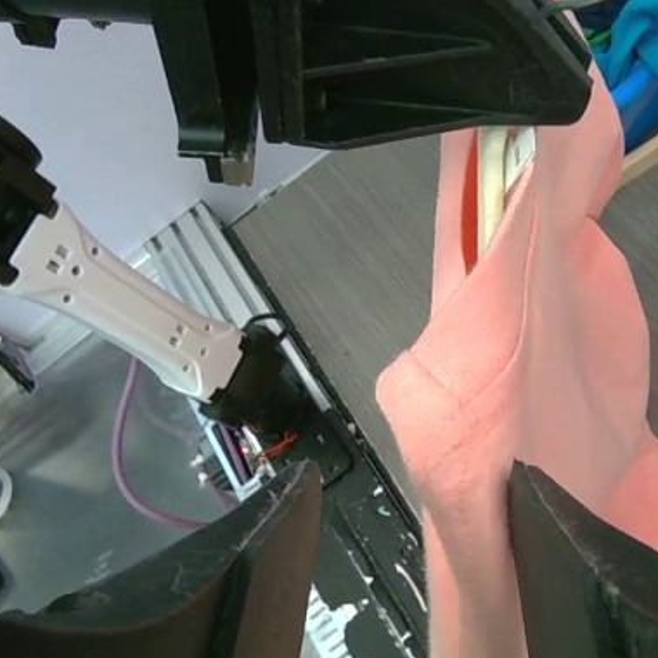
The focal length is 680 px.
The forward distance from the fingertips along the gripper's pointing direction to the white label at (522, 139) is 9.6 centimetres.
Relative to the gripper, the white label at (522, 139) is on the right.
